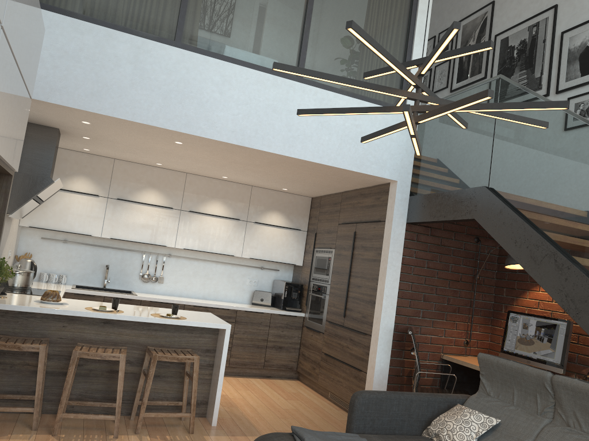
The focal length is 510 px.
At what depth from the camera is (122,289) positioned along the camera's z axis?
6.32m

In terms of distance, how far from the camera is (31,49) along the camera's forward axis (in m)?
2.40

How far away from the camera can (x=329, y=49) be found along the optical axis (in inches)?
192

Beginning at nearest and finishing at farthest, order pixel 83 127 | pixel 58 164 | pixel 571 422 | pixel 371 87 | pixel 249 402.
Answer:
pixel 371 87
pixel 571 422
pixel 83 127
pixel 249 402
pixel 58 164

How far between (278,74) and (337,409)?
3461 millimetres

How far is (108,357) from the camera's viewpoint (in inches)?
147

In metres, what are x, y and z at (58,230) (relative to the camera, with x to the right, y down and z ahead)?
(-2.67, 0.11, 5.79)

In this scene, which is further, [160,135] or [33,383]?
[160,135]

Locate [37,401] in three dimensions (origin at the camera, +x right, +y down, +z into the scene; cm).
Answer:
(-184, 130, 366)

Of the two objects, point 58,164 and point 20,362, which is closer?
point 20,362

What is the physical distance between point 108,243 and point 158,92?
273 cm

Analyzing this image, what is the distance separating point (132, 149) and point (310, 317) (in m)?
3.76

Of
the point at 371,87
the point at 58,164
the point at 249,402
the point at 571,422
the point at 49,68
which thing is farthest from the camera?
the point at 58,164

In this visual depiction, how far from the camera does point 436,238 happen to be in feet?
17.1

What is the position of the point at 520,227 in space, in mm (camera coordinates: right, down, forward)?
(1645, 52, 3718)

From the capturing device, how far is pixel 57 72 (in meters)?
3.93

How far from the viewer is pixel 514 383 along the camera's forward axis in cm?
340

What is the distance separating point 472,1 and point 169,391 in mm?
5927

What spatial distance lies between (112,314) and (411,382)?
9.54 ft

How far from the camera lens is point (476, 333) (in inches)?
211

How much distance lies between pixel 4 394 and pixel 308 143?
10.5 ft

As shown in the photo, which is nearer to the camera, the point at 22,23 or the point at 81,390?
the point at 22,23

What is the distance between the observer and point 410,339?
16.6 ft
